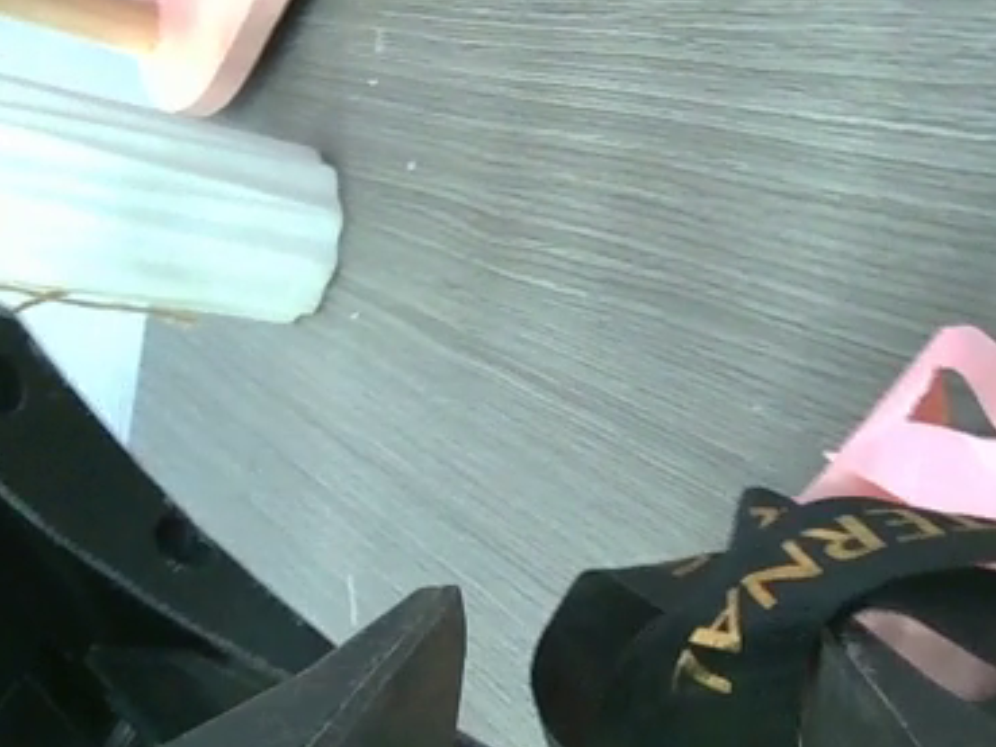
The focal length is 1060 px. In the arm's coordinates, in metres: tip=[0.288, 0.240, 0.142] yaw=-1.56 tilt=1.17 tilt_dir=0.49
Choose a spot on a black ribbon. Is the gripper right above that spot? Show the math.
Black ribbon: at (673, 670)
Where the gripper would land: (623, 622)
Offset right in the picture ~ 0.010 m
Offset up in the picture ~ -0.006 m
Picture right, in the arm's axes = (cos(yaw), sin(yaw)) = (cos(-1.56), sin(-1.56)) = (0.011, -1.000)
Picture up, in the arm's axes = (-sin(yaw), cos(yaw)) = (1.000, 0.011)
Move = offset right * picture right + offset up * picture up = 0.010 * (0.011, -1.000) + (-0.006) * (1.000, 0.011) = (-0.006, -0.010) m
New position = tip + move = (0.288, 0.240) + (-0.006, -0.010) = (0.282, 0.230) m
Length of the move = sqrt((-0.006)**2 + (-0.010)**2) = 0.012 m
Lined up (within 0.02 m)? 0.012 < 0.02, so yes
